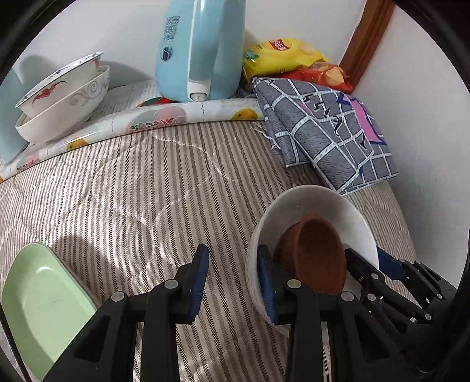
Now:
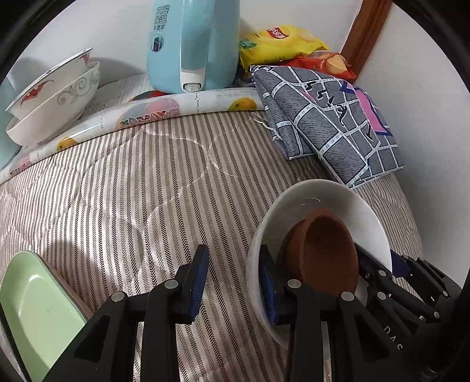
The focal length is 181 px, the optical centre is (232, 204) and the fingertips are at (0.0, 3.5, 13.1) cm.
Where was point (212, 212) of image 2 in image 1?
[216, 213]
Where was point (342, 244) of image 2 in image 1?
[332, 246]
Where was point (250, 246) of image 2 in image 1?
[249, 246]
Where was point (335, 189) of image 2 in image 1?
[327, 195]
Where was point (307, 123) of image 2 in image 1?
[303, 134]
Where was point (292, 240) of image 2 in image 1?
[286, 241]
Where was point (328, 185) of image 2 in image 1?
[320, 191]
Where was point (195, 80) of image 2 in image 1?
[201, 90]
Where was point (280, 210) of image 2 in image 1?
[276, 212]
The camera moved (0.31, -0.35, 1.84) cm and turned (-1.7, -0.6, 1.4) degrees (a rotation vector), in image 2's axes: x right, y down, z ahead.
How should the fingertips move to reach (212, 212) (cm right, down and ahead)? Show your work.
Same point in image 1: (216, 213)
Lens distortion: small
Corrected for the turn = (216, 213) rotated by (1.7, 0.6, -1.4) degrees = (218, 208)
Parallax in x = 218 - 212 = 6 px, too small to triangulate
Depth by eye: about 16.1 cm
Right of the camera = (x - centre x) * depth / focal length = (212 - 232) * 16.1 / 181 = -1.8 cm
Down from the camera = (y - centre y) * depth / focal length = (212 - 204) * 16.1 / 181 = 0.7 cm
Offset = (right, down, depth) - fingertips = (-1.8, 0.7, 16.1) - (0.0, 3.5, 13.1) = (-1.8, -2.8, 3.0) cm
Between the fingers? no
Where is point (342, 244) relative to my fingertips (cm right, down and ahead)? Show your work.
Same point in image 1: (332, 246)
Lens distortion: too large to triangulate
Depth by eye: about 11.6 cm
Right of the camera: about 8.3 cm
Down from the camera: about 3.1 cm
Offset = (right, down, depth) - fingertips = (8.3, 3.1, 11.6) - (0.0, 3.5, 13.1) = (8.3, -0.4, -1.5) cm
Between the fingers? no
